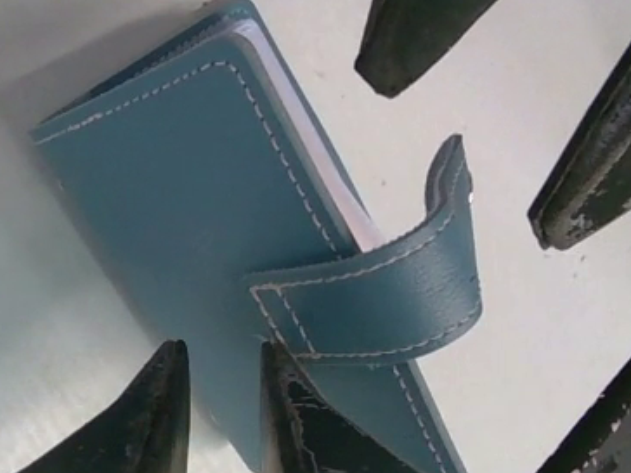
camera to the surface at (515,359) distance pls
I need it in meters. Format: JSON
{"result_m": 0.289}
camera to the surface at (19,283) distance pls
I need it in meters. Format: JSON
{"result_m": 0.172}
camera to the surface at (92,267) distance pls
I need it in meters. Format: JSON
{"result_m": 0.184}
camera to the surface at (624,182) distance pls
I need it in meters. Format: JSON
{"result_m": 0.120}
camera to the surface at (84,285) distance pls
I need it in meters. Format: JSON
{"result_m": 0.182}
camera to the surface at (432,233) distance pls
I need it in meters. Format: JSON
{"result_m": 0.124}
